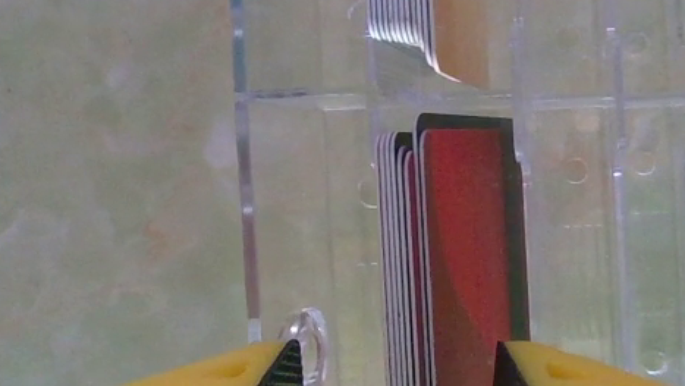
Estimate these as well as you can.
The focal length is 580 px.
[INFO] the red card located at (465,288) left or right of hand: right
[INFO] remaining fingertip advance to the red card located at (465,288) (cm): 0.5
